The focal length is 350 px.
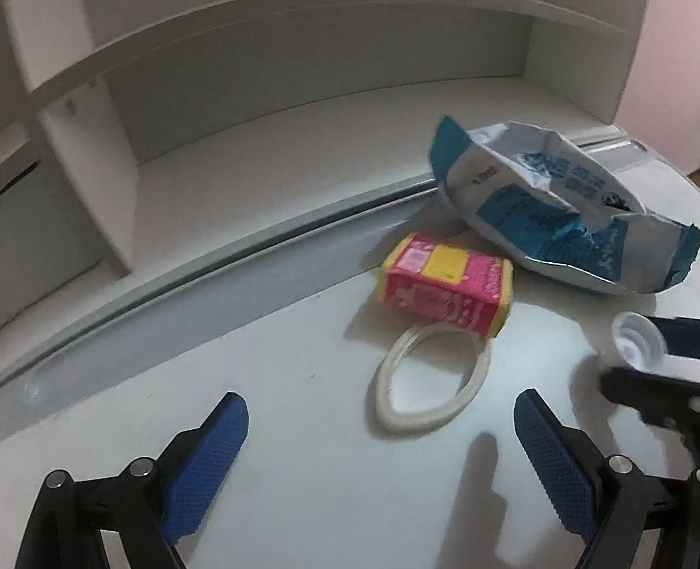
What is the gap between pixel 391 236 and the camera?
0.18 metres

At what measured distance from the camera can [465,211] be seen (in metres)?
0.16

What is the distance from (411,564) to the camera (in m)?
0.09

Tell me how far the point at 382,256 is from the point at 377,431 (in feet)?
0.29

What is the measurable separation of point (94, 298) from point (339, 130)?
8.48 inches

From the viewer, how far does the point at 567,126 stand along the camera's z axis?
274mm

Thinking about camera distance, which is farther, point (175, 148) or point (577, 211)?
point (175, 148)

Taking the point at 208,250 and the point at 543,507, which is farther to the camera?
the point at 208,250

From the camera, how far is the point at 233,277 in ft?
0.57

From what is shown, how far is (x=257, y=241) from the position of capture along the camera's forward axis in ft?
0.61

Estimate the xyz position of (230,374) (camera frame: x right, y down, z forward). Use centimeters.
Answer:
(-5.2, 3.8, 14.0)

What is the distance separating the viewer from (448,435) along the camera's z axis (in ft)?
0.39

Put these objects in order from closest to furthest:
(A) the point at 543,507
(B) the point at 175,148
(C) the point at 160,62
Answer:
(A) the point at 543,507 → (C) the point at 160,62 → (B) the point at 175,148

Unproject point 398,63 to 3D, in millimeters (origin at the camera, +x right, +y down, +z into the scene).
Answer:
(45, -228, 301)

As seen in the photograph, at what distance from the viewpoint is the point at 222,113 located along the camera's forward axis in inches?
10.57

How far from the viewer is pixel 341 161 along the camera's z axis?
23.1cm

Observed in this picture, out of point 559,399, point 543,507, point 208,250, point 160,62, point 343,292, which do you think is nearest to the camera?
point 543,507

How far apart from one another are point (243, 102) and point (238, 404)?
0.878 feet

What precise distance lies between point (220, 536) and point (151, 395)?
0.231ft

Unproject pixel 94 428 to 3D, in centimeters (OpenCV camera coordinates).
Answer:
(-12.6, 6.7, 12.3)

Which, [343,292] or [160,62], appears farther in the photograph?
[160,62]

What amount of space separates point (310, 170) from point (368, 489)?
0.632ft

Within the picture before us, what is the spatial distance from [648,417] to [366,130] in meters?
0.26
